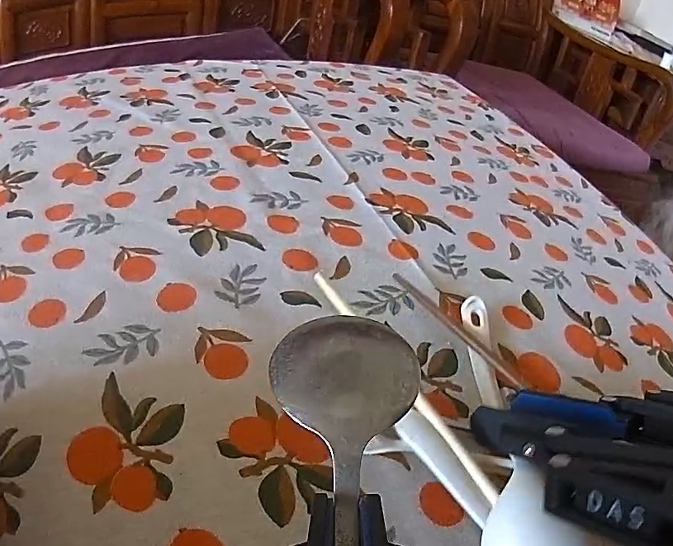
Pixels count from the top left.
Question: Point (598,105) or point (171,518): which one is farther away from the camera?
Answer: Point (598,105), I'd say.

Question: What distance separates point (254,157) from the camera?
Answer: Around 390 millimetres.

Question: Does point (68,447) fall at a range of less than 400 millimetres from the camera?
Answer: yep

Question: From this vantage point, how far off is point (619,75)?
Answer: Maybe 1183 millimetres.

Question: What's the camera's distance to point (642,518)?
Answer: Maybe 114 millimetres.

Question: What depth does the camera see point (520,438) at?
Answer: Depth: 185 millimetres.

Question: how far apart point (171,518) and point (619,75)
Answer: 1476 millimetres

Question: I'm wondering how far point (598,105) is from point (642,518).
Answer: Roughly 1408 millimetres in a straight line.

